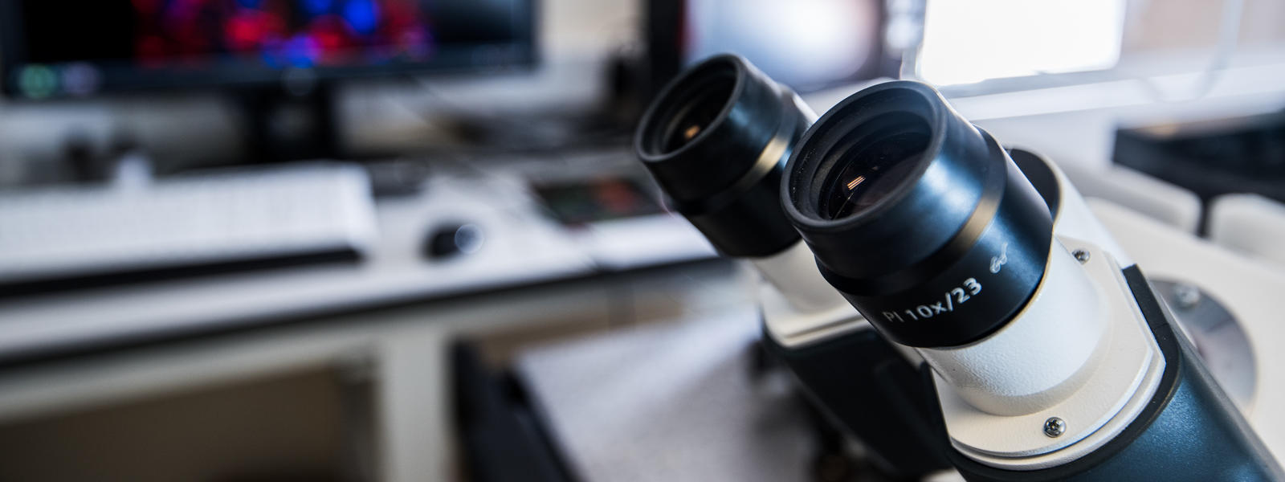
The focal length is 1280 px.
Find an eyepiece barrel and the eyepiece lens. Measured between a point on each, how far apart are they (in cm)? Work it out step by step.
Eyepiece barrel: pixel (918, 215), depth ≈ 25.5 cm
Eyepiece lens: pixel (873, 166), depth ≈ 29.9 cm
Gap in the image plane ≈ 1.2 cm
Depth gap = 29.9 - 25.5 = 4.4 cm
Straight-line distance = sqrt(gap in the image plane^2 + depth gap^2) = sqrt(1.2^2 + 4.4^2) = 4.6 cm
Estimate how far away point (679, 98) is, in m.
0.367
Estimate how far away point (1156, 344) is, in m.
0.296
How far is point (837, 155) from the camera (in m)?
0.290
